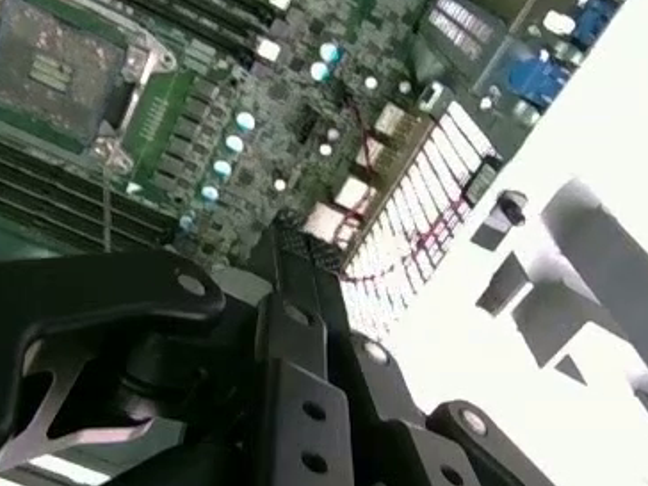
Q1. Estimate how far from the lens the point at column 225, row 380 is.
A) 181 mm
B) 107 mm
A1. B) 107 mm

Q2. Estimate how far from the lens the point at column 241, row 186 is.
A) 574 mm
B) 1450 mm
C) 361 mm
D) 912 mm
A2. C) 361 mm

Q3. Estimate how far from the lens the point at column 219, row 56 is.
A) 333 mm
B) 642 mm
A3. A) 333 mm

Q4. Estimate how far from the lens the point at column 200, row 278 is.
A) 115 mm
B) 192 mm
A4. A) 115 mm

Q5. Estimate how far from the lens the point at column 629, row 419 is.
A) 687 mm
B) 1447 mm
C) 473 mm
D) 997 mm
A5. C) 473 mm

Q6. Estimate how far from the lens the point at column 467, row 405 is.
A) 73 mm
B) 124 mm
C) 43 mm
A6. B) 124 mm

